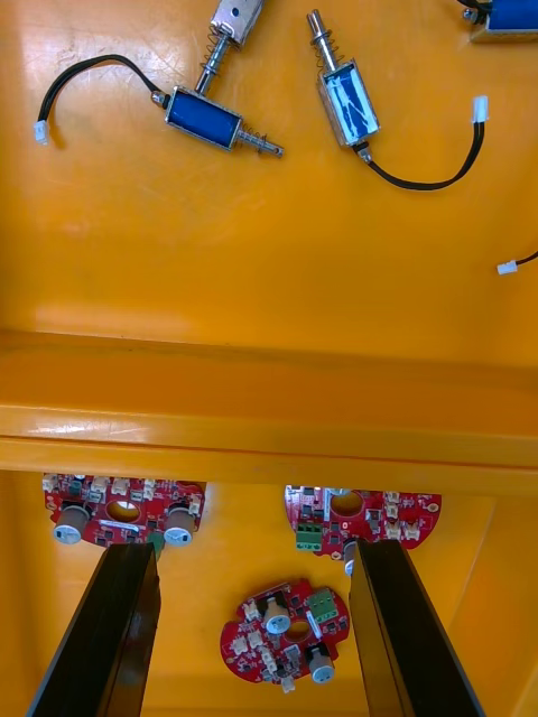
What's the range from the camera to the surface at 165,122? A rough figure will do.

19 centimeters

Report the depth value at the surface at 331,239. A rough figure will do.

21 centimeters

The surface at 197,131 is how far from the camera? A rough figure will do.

18 centimeters

